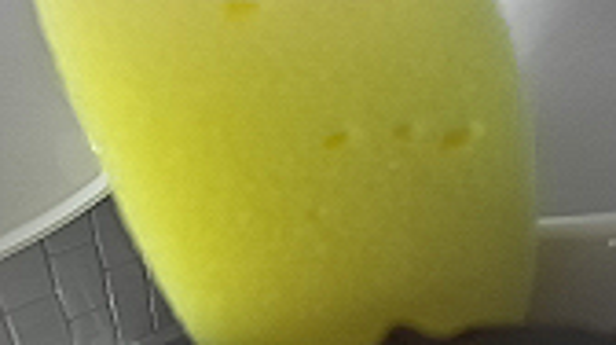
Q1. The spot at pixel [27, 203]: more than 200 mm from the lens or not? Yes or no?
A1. yes

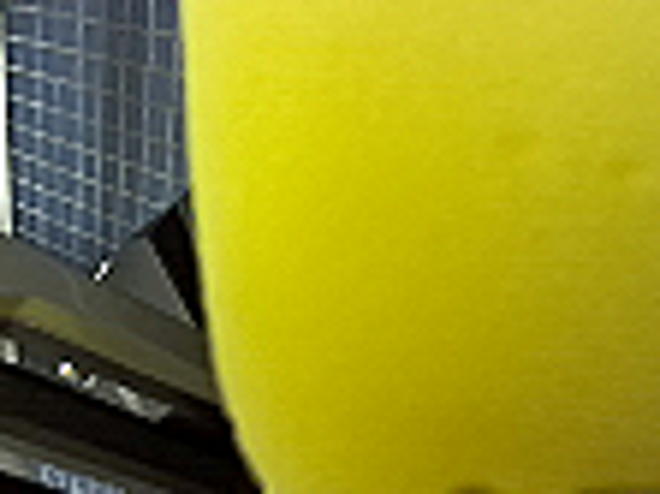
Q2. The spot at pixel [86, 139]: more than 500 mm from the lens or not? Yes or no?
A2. yes

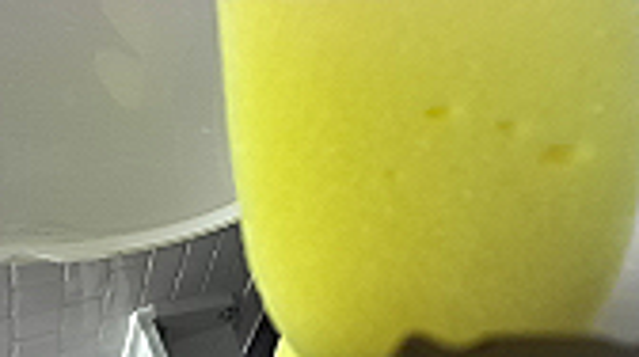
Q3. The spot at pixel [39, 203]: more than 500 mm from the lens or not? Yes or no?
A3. no

